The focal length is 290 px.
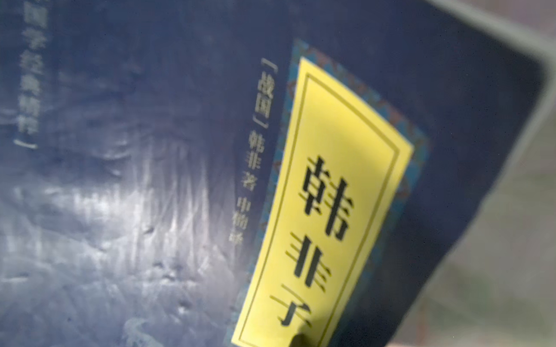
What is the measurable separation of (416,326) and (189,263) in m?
0.08

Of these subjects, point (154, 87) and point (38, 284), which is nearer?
point (154, 87)

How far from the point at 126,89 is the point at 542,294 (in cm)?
13.4

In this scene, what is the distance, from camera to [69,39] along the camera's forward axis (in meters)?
0.08

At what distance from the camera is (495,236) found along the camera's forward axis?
79mm

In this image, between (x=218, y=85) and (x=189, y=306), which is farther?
(x=189, y=306)

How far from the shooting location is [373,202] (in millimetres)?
74

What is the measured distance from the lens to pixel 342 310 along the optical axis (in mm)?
84

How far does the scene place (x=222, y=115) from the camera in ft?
0.26

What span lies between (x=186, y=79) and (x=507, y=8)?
8.2 centimetres

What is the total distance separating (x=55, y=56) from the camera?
8.5cm

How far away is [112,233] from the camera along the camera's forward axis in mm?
96

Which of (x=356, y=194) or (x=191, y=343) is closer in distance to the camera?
(x=356, y=194)

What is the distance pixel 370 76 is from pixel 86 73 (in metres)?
0.07

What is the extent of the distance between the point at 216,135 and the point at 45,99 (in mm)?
47

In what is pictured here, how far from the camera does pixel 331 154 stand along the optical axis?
7.2 cm

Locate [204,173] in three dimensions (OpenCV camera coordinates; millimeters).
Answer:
(-20, 0, 85)

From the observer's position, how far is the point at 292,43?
0.229ft

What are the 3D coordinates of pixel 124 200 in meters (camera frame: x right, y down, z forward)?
(-0.044, 0.007, 0.092)

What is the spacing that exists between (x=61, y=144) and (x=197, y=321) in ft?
0.21

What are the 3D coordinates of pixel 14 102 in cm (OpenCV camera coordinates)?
(-7.1, -1.8, 9.1)
